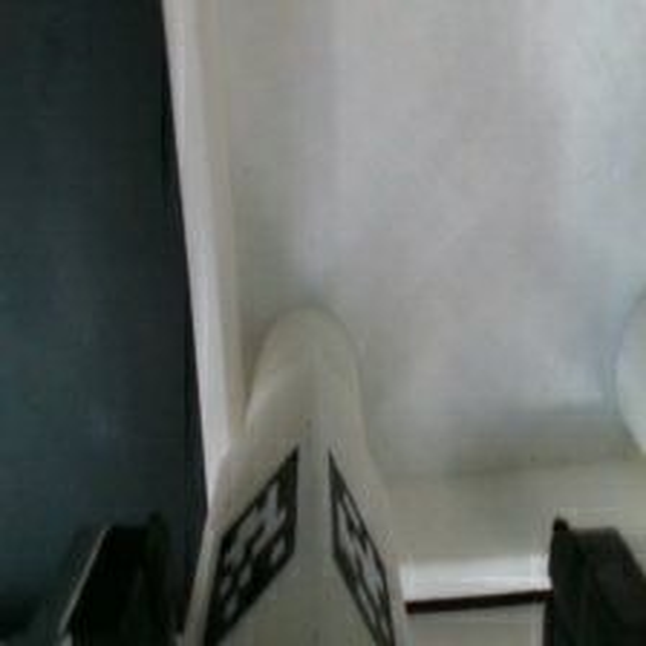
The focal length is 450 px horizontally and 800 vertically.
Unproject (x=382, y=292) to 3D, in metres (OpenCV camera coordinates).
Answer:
(0.016, -0.004, 0.137)

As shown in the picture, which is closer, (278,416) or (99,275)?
(278,416)

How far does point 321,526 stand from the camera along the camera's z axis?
0.076 metres

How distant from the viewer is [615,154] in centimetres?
13.2

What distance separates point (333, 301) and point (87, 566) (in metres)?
0.079

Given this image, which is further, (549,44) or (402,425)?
(402,425)

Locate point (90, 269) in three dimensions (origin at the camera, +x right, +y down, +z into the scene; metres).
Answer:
(-0.070, -0.008, 0.135)

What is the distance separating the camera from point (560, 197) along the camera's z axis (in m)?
0.134

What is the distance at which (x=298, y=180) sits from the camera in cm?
12.9

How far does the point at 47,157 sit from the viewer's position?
0.421 feet

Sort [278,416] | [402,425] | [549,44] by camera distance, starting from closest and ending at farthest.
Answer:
[278,416] → [549,44] → [402,425]

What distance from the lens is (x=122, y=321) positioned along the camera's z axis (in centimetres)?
13.8

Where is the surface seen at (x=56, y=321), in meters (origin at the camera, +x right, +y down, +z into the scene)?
(-0.082, 0.001, 0.138)

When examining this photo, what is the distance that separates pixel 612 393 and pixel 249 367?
11.6 cm

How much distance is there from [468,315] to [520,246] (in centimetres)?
1.9

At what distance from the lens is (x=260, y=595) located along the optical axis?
7.3 cm

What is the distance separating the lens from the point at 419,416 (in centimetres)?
14.5

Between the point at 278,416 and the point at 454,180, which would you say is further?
the point at 454,180

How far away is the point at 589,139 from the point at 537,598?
0.296 ft

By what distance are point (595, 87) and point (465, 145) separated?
3.7 cm

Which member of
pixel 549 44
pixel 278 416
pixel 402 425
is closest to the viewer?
pixel 278 416

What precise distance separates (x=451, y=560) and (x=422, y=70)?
77mm

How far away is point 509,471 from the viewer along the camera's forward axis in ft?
0.490
